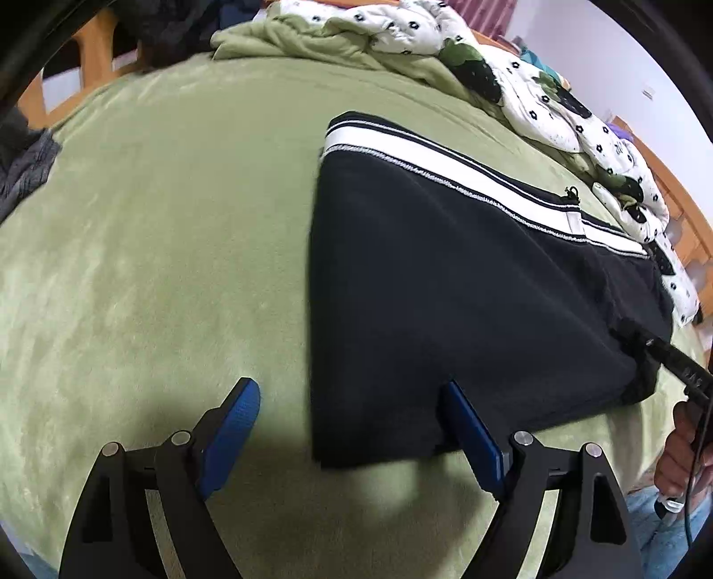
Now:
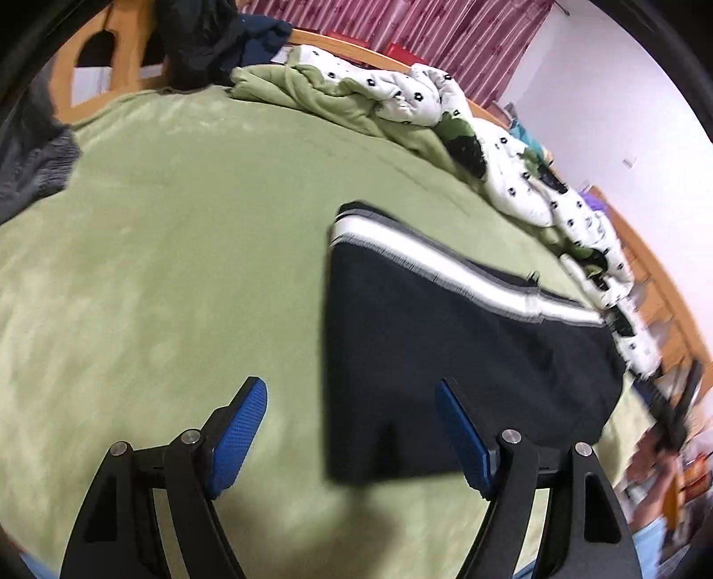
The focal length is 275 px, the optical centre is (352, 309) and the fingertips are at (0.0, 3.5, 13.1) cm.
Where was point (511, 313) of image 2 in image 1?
[552, 229]
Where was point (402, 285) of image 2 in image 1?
[412, 194]
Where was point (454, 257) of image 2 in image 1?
[477, 167]
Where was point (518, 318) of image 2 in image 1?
[562, 236]
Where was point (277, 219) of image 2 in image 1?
[260, 156]
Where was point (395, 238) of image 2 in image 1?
[401, 145]
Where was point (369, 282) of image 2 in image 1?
[368, 192]
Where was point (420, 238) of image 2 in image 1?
[434, 147]
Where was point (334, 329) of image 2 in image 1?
[323, 252]
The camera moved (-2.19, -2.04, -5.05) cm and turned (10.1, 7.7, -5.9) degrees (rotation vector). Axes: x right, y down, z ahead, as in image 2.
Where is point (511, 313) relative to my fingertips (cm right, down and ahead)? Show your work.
In image 1: (552, 229)
Lens distortion: too large to triangulate
Depth by eye: about 29.0 cm
Right of the camera: about 19.1 cm
Down from the camera: about 0.5 cm
From the fingertips = (right, down, depth) - fingertips = (19.1, 0.5, 29.0) - (0.0, 3.5, 13.1) = (19.1, -3.0, 15.9) cm
Would closing now pinch that exact spot? no
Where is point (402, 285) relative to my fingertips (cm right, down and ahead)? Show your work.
In image 1: (412, 194)
Lens distortion: too large to triangulate
Depth by eye: about 23.5 cm
Right of the camera = (x - centre x) * depth / focal length = (402 - 352) * 23.5 / 275 = 4.3 cm
Down from the camera = (y - centre y) * depth / focal length = (285 - 309) * 23.5 / 275 = -2.1 cm
From the fingertips = (right, down, depth) - fingertips = (4.3, -2.1, 23.5) - (0.0, 3.5, 13.1) = (4.3, -5.6, 10.4) cm
Would closing now pinch that exact spot? no
